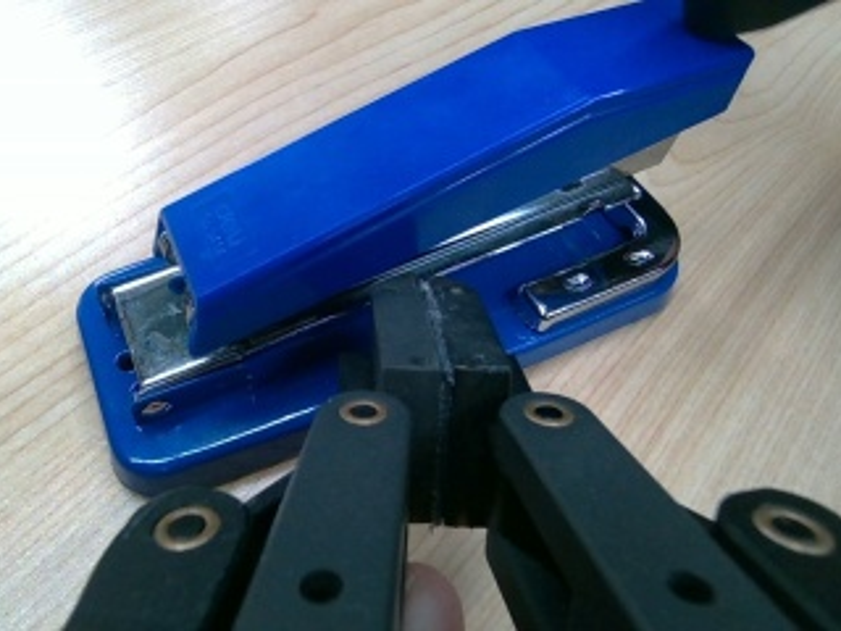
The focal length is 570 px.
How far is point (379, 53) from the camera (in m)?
0.192
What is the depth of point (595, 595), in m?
0.037
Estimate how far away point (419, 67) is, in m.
0.189
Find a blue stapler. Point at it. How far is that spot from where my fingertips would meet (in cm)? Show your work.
Where the fingertips would meet: pixel (413, 326), depth ≈ 11.2 cm
Blue stapler: pixel (466, 182), depth ≈ 9.0 cm
Ahead = object depth - fingertip depth = 9.0 - 11.2 = -2.2 cm
Right of the fingertips ≈ 0.6 cm
Down from the fingertips ≈ -2.3 cm
Straight-line distance = √(ahead² + right² + down²) = √((-2.2)² + 0.6² + (-2.3)²) = 3.2 cm
